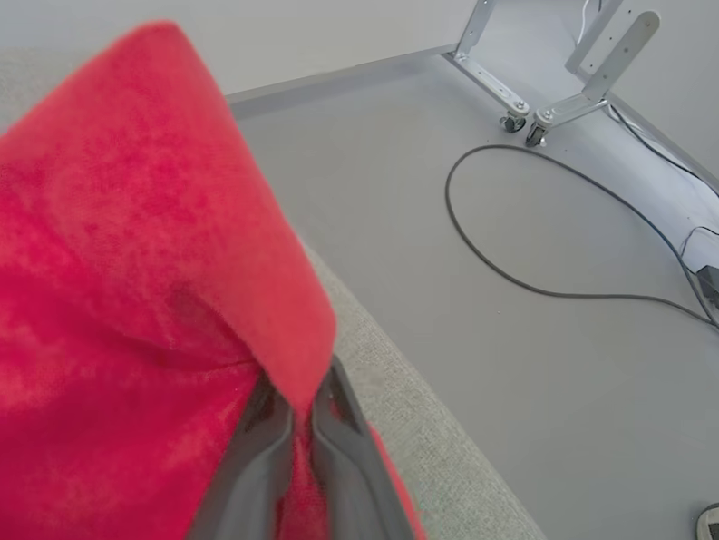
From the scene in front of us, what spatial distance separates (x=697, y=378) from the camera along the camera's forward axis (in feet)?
1.770

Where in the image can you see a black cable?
(578,290)

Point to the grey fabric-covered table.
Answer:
[425, 396]

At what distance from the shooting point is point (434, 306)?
532 mm

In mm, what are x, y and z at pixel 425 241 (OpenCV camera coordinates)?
(81, -35, 580)

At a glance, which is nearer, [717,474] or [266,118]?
[717,474]

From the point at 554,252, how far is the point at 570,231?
52 mm

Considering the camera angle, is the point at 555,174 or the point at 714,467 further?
the point at 555,174

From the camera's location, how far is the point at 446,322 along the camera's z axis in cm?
52.2

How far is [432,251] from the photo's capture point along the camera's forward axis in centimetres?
57.1

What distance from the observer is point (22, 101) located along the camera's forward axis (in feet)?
0.762

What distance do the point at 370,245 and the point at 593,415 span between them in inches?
11.76

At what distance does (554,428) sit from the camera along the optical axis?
47.5 centimetres

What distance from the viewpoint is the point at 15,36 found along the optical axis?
408mm

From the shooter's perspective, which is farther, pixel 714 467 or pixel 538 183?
pixel 538 183

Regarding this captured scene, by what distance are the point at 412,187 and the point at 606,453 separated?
376 millimetres

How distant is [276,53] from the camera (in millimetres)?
646

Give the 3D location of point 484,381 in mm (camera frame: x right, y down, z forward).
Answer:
(130, 118, 492)

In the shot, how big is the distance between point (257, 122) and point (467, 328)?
41.2 cm
